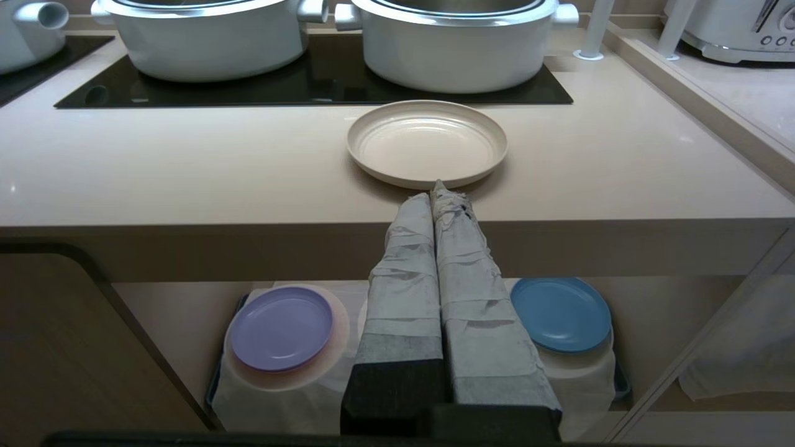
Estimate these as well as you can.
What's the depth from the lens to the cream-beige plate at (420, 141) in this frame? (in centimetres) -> 52 cm
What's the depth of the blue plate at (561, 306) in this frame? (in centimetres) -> 81 cm
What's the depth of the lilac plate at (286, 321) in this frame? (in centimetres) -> 79 cm
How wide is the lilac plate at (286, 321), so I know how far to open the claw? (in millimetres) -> 191 mm
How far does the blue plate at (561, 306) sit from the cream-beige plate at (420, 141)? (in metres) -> 0.50 m
